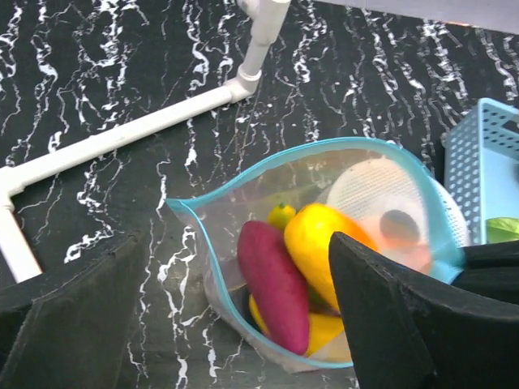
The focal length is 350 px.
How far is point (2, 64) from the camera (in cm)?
48.1
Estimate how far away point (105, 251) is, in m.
0.115
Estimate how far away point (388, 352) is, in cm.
9.2
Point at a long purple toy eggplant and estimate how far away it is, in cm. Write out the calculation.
Pixel: (276, 284)
Opposite edges: (250, 221), (305, 353)
Size in pixels = sqrt((305 - 250)^2 + (353 - 221)^2) = 143 px
Real size ≈ 11.2 cm
Distance = focal length * real size / size in pixels = 350 * 11.2 / 143 = 27.4 cm
